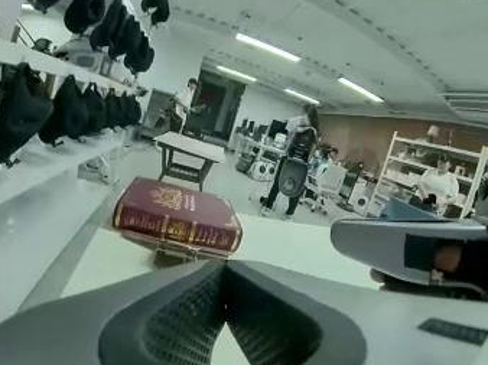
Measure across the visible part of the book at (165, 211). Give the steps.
Actual size ≈ 21.7 cm
Opposite edges: (119, 200), (241, 230)
Size in pixels = √((241 − 119)² + (230 − 200)²) = 126 px
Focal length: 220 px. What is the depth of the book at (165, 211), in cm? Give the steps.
Distance = focal length × actual size ÷ size in pixels = 220 × 21.7 ÷ 126 = 37.9 cm
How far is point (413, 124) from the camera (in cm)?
385.4
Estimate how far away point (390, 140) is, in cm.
420.6
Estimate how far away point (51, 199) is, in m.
1.26
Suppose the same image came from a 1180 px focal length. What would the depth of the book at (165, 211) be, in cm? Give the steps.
Distance = focal length × actual size ÷ size in pixels = 1180 × 21.7 ÷ 126 = 203.2 cm
